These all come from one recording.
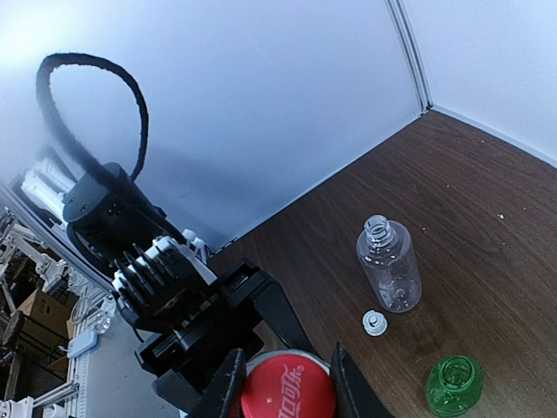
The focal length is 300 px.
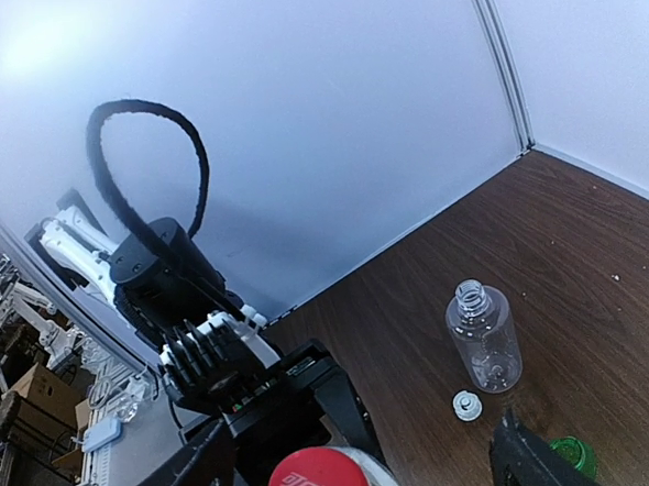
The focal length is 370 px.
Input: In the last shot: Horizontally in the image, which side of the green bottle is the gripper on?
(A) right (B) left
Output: B
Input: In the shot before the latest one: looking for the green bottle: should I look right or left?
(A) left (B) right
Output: B
